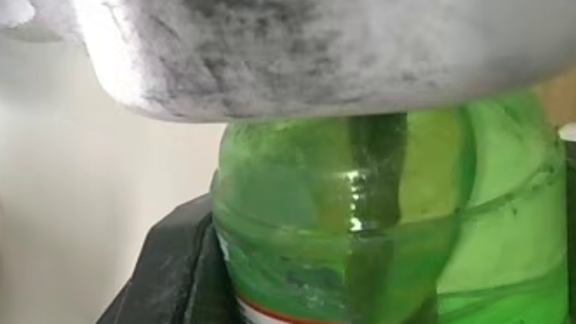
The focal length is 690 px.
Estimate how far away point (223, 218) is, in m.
0.08
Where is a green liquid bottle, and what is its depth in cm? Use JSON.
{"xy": [390, 284], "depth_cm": 7.0}
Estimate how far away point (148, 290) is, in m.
0.07
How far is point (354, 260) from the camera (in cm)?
6.9
